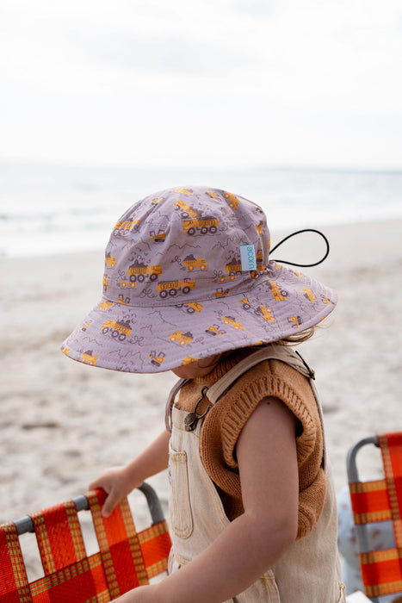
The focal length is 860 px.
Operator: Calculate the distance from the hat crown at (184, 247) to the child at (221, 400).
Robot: 16.4cm.
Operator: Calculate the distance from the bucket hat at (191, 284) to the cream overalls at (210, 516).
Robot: 26.0cm.
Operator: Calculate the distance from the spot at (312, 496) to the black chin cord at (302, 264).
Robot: 30.1cm.
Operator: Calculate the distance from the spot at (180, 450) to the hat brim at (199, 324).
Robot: 18.0cm.
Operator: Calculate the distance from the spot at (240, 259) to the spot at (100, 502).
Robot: 44.7cm.
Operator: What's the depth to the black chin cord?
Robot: 107.1cm.
